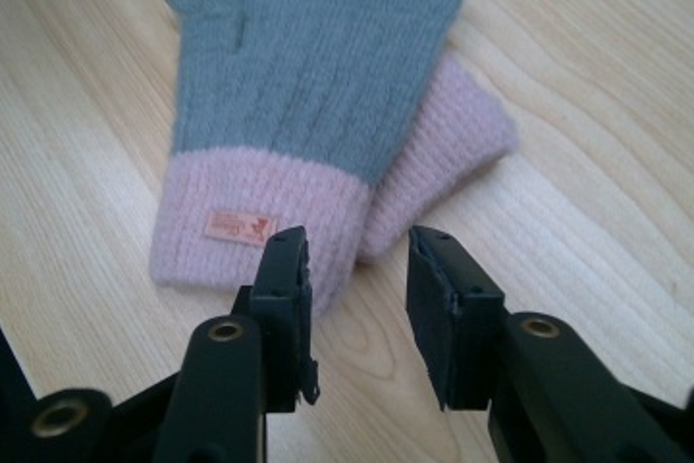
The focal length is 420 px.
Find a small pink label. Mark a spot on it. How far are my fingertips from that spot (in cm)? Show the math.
Where the fingertips would meet: pixel (356, 255), depth ≈ 11.2 cm
Small pink label: pixel (240, 226), depth ≈ 15.2 cm
Ahead = object depth − fingertip depth = 15.2 − 11.2 = 4.0 cm
Right of the fingertips ≈ -3.9 cm
Down from the fingertips ≈ -0.8 cm
Straight-line distance = √(ahead² + right² + down²) = √(4.0² + (-3.9)² + (-0.8)²) = 5.6 cm
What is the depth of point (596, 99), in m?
0.17
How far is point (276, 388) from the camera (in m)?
0.07
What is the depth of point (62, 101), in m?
0.19
